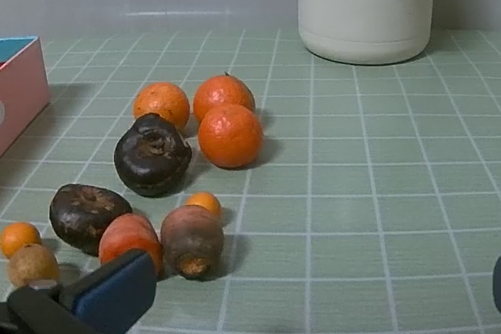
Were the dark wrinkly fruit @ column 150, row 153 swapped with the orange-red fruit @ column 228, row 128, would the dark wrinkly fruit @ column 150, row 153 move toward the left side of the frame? no
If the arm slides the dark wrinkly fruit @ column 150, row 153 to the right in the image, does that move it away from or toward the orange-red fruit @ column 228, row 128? toward
